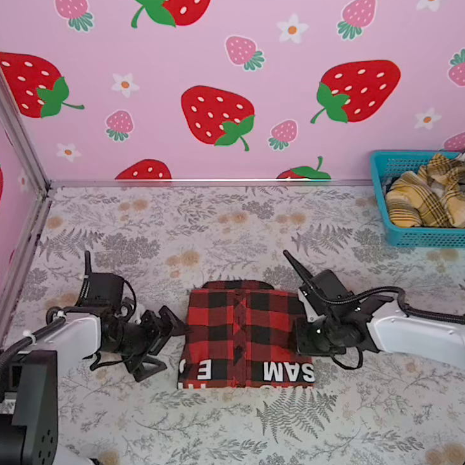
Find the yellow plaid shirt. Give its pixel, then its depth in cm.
(434, 196), 105.9 cm
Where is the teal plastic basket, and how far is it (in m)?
(428, 200), 1.058 m
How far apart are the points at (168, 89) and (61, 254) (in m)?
0.46
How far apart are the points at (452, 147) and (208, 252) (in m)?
0.68
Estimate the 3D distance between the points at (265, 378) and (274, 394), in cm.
4.9
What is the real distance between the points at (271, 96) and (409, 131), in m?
0.37
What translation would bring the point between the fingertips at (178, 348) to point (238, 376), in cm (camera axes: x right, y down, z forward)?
11.7, 3.9, -4.9
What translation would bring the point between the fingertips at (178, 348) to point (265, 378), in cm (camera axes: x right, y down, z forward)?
16.7, 4.1, -4.8
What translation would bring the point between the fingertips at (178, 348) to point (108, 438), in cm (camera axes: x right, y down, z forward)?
-11.7, 14.2, -7.3
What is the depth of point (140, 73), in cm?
103.2
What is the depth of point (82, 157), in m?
1.21
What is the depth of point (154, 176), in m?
1.27
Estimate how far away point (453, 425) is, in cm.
84.6
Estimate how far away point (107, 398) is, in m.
0.88
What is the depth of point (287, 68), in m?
1.02
